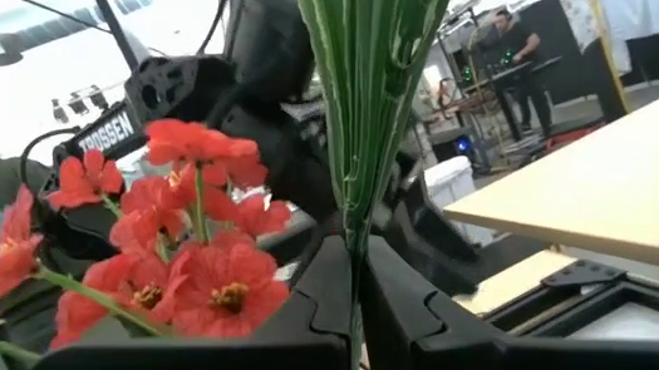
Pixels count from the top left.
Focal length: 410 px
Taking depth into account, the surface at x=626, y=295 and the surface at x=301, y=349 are 51.1 cm apart.
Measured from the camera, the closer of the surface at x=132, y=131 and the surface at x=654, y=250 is the surface at x=132, y=131.
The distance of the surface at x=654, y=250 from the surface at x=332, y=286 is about 51.4 cm.
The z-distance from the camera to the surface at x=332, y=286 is 7.5 cm.
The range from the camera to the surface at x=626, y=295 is 42.9 cm.
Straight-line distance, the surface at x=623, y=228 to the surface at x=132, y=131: 57.2 cm.
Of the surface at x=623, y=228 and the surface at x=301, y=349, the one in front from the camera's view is the surface at x=301, y=349.
